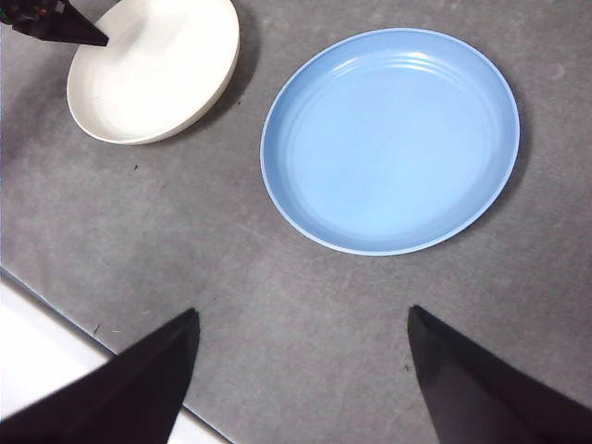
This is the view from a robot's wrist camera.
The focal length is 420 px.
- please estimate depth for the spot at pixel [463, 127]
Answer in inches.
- About 13.1 inches.
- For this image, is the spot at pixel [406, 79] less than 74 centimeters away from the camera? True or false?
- True.
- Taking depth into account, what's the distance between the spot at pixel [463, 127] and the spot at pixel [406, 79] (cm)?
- About 6.8 centimeters.
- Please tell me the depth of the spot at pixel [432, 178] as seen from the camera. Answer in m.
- About 0.327 meters.
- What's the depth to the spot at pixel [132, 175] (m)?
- About 0.418 meters.
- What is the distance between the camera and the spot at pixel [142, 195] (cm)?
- About 40.5 centimeters.
